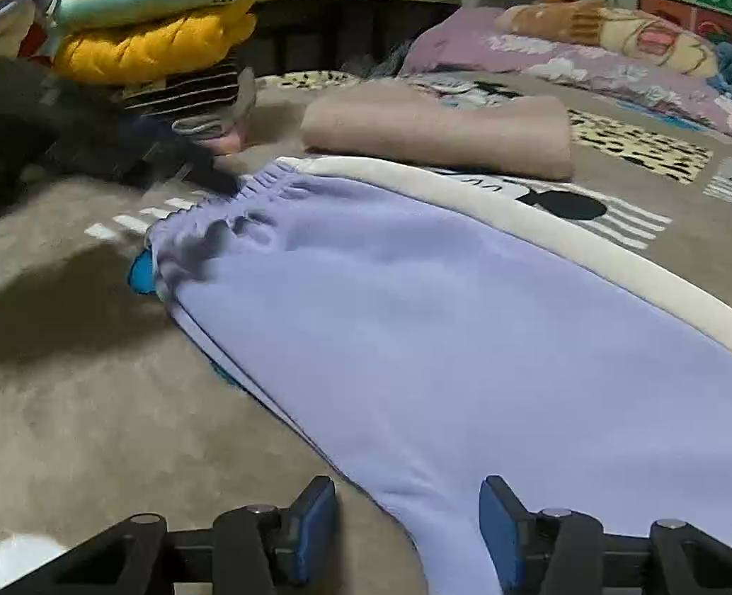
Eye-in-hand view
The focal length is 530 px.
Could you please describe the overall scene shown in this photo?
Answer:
A lavender garment with a cream stripe and a gathered edge is spread over a brownish-grey patterned cover. Behind it are a folded or rolled beige item, a stack of textiles and a floral purple fabric. Dark gripper parts appear along the bottom edge, and another dark, blurred shape reaches in from the left.
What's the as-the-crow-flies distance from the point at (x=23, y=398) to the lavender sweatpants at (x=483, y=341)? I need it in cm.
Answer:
19.4
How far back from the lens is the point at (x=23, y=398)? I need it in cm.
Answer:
18.7
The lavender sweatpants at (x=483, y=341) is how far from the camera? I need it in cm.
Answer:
20.1
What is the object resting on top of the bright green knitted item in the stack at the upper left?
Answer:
The knitted item in that stack is yellow rather than green, and a pale aqua item rests on top of it.
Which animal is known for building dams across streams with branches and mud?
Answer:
The beaver is known for building dams with branches and mud.
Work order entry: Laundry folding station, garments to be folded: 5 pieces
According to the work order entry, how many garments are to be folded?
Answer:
5 pieces
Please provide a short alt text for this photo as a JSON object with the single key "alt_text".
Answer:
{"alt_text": "A lavender garment with a cream stripe lies on a patterned surface, with dark gripper parts visible in the foreground."}
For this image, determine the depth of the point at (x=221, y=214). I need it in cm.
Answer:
27.3
